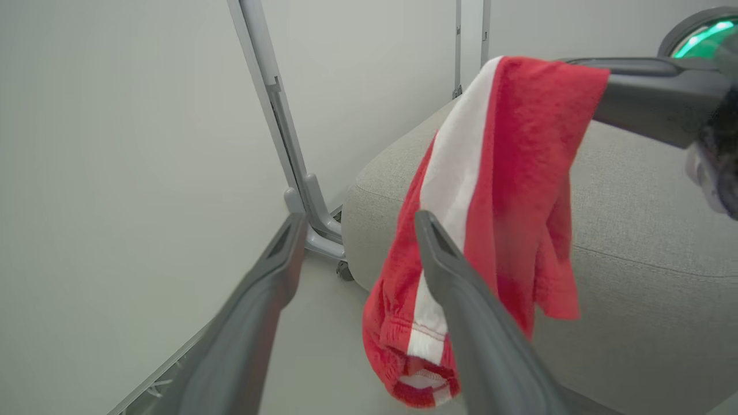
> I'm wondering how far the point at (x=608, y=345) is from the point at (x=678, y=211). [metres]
0.164 metres
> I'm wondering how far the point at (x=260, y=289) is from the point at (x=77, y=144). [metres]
0.507 metres
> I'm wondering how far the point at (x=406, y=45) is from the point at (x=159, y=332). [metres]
1.095 metres
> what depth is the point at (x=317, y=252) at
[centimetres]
77.8 centimetres
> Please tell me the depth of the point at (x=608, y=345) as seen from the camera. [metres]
0.294 metres
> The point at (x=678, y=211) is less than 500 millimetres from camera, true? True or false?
True
